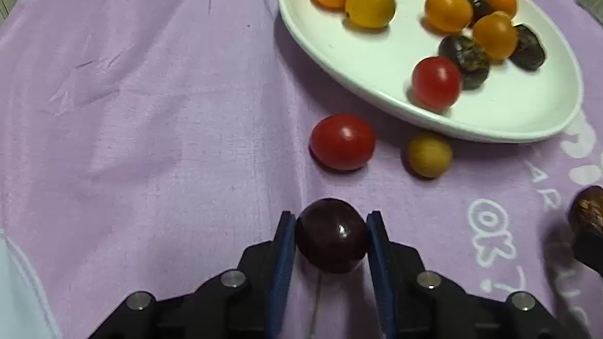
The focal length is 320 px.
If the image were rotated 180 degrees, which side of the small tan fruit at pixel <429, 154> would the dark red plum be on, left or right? right
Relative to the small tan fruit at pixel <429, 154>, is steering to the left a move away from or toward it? away from
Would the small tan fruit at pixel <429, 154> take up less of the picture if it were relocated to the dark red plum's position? no
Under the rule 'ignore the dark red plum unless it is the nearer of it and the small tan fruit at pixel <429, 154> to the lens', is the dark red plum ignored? no
